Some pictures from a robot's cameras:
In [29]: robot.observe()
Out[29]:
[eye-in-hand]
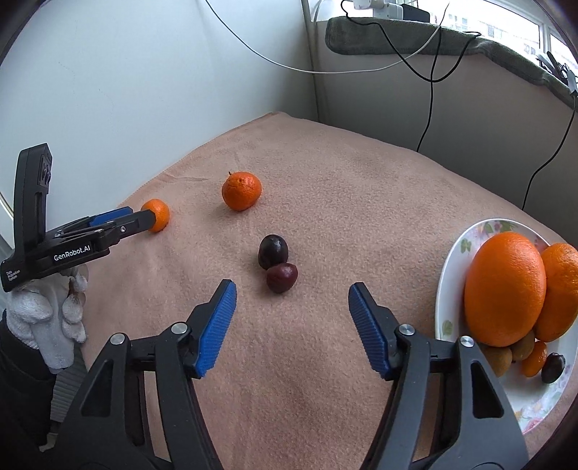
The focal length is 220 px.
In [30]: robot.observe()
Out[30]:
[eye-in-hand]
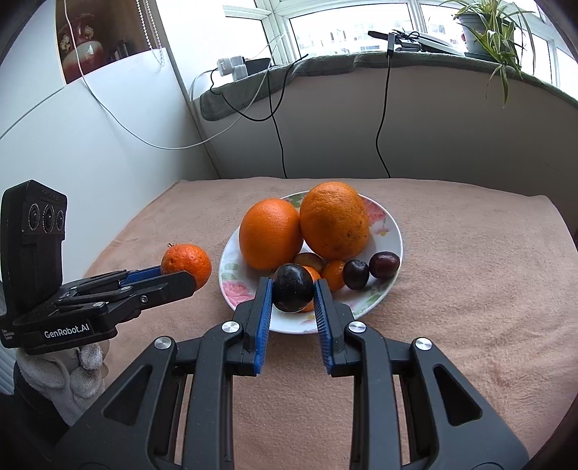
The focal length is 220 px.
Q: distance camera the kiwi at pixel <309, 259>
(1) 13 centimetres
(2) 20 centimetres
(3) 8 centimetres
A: 2
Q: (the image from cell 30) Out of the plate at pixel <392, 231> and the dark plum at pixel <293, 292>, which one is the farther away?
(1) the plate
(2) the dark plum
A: 1
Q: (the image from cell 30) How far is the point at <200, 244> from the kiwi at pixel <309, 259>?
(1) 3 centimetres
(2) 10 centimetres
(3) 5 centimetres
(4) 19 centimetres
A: 4
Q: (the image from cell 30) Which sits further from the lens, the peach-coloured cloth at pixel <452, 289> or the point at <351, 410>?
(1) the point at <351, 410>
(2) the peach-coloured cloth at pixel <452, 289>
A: 2
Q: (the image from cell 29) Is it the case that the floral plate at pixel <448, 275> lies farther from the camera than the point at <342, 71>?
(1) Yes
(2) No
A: 2
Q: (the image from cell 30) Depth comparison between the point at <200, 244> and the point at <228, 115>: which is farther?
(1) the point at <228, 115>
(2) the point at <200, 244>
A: 1
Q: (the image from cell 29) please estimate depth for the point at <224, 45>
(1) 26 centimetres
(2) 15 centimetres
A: 1
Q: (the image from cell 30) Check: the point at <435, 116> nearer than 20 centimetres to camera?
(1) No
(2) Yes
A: 1
